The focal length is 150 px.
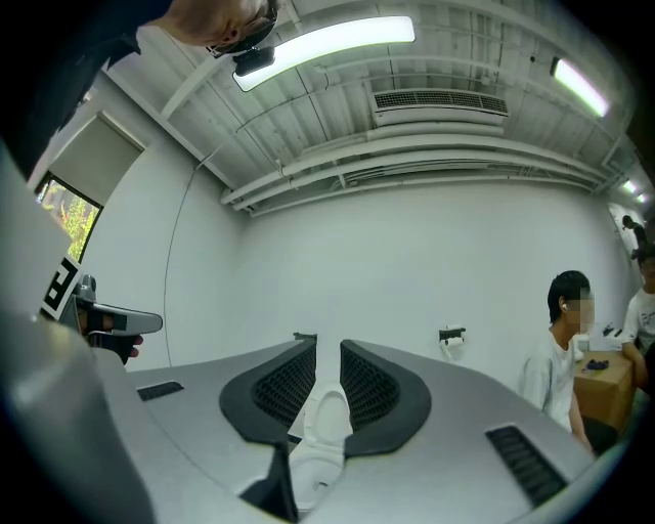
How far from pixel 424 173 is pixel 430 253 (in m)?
0.921

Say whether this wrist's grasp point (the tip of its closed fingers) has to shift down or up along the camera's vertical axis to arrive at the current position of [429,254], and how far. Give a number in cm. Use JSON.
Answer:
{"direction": "up", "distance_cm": 14.3}

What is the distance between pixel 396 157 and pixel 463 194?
2.660 feet

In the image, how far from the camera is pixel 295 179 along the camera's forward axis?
1.460m

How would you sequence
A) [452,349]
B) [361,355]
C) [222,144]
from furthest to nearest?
[222,144]
[452,349]
[361,355]

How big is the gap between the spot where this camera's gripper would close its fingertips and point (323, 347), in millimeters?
1234

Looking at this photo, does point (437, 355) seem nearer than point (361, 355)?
No

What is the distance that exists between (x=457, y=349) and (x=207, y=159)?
2881 millimetres

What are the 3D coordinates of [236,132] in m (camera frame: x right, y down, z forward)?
(-0.957, -1.377, 1.156)

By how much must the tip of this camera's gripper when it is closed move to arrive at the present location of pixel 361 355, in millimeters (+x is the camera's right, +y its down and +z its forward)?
(26, 0, -26)

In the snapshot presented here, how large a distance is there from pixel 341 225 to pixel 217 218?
1.516 metres

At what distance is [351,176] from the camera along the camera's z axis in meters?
1.485

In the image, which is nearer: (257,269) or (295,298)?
(295,298)

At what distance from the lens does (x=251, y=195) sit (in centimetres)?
180.6

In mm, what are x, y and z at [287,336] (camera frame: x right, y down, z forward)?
(-384, 650, 1304)

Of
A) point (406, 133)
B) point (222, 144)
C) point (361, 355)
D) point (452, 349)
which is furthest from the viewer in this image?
point (222, 144)

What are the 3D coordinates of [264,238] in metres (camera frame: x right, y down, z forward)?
(-0.816, -0.329, 1.839)

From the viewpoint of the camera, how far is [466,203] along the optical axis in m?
1.165

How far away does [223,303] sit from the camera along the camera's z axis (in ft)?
5.289

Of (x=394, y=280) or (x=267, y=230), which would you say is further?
(x=267, y=230)

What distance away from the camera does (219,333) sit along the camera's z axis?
1482mm

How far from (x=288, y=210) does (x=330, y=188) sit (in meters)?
0.601

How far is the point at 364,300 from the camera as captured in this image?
1.201 metres

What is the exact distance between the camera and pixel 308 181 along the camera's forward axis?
1.447m

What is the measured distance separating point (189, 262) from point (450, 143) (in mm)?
2701

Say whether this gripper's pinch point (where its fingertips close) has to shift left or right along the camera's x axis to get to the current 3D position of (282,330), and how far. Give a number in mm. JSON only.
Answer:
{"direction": "left", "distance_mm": 424}

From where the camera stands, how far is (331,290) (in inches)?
52.18
